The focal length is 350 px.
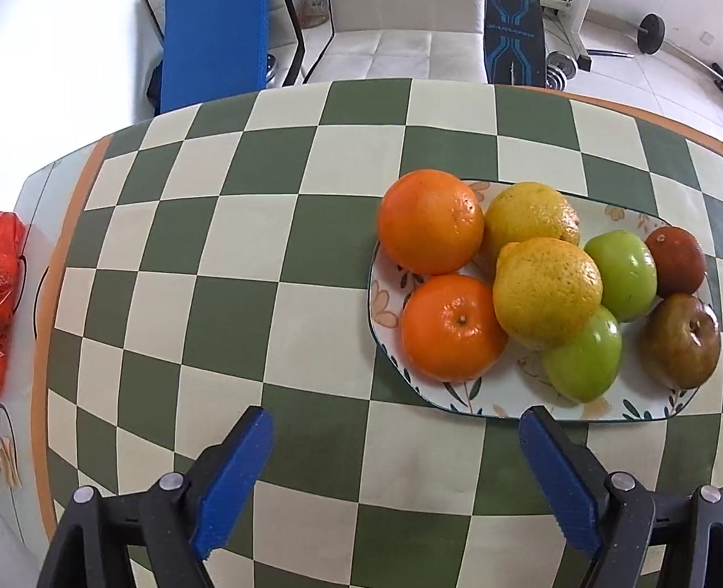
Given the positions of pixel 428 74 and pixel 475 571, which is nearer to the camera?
pixel 475 571

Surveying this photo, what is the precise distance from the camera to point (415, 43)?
68.6 cm

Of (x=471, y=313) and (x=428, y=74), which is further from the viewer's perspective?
(x=428, y=74)

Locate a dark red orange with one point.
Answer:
[675,261]

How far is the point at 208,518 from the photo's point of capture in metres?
0.067

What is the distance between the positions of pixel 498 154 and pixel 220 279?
24.4 centimetres

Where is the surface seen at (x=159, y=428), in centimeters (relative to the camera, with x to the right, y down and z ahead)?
(-17.2, 10.8, 24.0)

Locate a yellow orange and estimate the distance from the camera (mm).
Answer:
[547,290], 134 mm

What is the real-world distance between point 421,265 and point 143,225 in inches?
10.99

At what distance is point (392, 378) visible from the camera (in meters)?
0.222

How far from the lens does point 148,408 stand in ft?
0.806

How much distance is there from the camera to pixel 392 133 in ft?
0.884

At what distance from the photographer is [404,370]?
0.635 feet

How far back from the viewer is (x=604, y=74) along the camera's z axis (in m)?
1.075

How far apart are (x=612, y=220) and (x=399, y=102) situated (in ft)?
0.672

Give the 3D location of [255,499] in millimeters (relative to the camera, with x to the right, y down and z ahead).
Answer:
(-82, 149, 215)

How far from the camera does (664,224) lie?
0.614ft

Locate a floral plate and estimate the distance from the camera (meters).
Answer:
(510,407), 0.183 meters

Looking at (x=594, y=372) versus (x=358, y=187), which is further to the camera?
(x=358, y=187)

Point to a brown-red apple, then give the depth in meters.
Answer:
(680,339), 0.139 meters

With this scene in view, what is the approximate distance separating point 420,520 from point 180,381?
0.209 m
